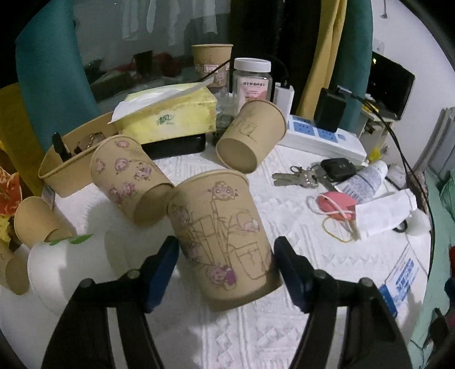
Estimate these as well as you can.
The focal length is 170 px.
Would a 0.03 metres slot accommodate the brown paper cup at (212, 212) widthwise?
no
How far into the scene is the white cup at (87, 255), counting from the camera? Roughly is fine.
0.14 metres
